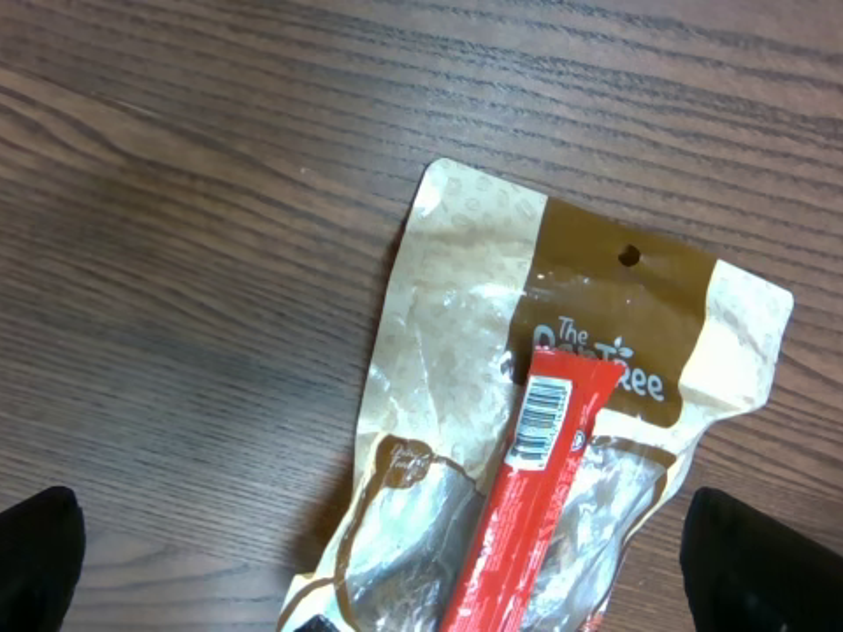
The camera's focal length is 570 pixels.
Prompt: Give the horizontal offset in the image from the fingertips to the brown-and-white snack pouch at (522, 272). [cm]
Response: 5.2 cm to the right.

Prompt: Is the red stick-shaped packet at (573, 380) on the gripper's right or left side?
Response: Right.

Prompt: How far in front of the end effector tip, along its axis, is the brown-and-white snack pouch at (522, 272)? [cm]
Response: 11.5 cm.

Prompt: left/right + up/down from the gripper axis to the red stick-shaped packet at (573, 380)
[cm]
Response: 6.7 cm to the right, 3.0 cm down.

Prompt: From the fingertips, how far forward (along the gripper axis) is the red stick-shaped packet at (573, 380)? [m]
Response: 0.091 m.

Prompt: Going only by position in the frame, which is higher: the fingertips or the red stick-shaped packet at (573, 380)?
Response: The red stick-shaped packet at (573, 380).

